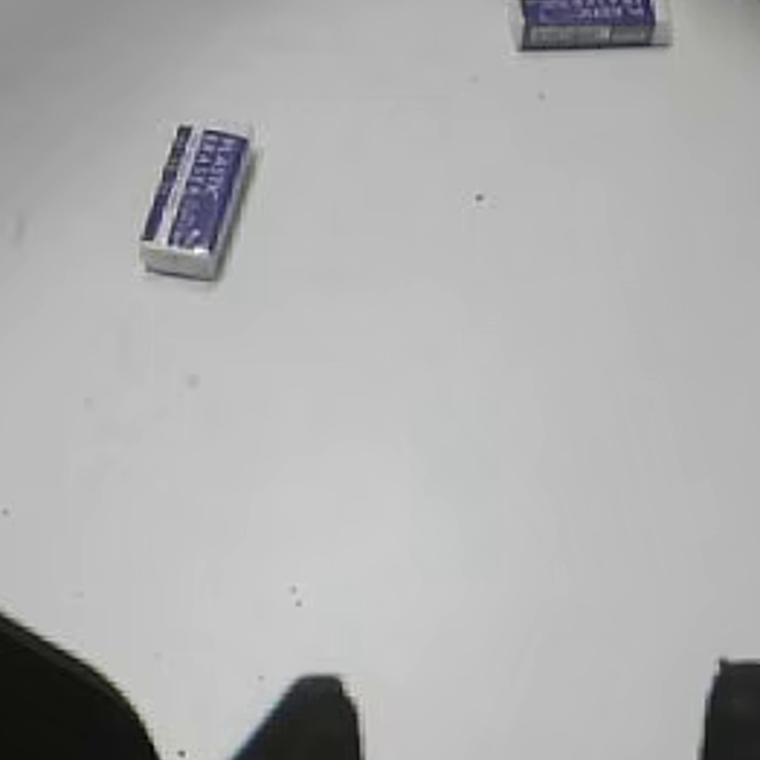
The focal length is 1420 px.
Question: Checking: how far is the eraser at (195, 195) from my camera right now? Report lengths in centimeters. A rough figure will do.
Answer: I'd say 38 centimeters.

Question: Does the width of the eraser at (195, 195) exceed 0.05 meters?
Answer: no

